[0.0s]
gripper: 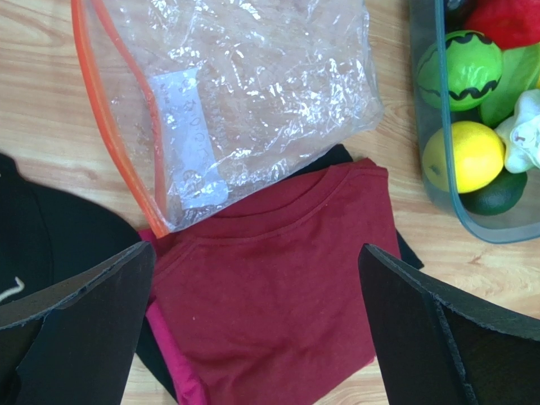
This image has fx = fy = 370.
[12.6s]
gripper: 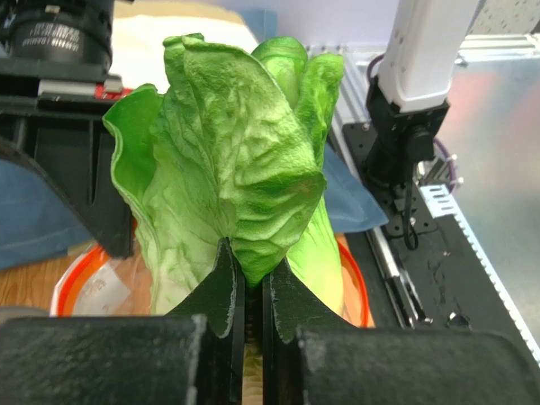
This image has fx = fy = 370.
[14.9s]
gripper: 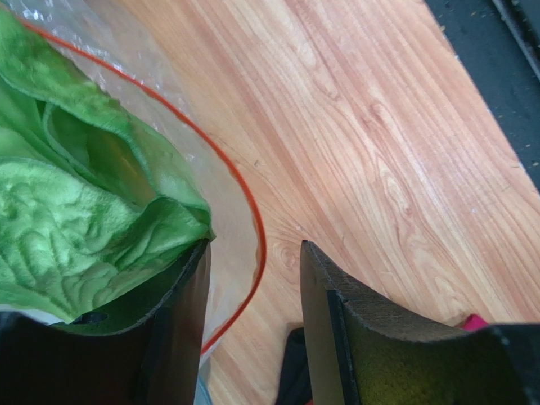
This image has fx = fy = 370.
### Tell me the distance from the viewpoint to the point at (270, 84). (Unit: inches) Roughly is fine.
Around 10 inches

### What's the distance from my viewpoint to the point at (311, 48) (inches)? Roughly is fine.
Around 10 inches

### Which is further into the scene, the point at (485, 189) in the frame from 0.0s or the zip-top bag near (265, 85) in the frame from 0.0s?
The point at (485, 189) in the frame from 0.0s

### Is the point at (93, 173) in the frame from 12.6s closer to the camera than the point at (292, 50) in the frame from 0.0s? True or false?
True

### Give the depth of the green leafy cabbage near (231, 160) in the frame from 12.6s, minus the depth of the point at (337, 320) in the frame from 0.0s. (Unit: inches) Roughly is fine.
-11 inches

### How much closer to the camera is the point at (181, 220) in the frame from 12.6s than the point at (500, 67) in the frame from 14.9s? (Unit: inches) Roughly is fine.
4 inches

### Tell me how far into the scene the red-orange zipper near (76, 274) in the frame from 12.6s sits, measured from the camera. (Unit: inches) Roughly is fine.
Around 8 inches

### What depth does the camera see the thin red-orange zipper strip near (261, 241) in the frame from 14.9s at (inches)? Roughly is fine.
Around 11 inches

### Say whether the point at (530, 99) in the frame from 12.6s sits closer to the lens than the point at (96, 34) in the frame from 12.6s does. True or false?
False

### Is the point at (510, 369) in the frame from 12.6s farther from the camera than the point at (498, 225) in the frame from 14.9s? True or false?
False

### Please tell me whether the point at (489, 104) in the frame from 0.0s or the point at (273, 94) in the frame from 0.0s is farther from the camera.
The point at (489, 104) in the frame from 0.0s

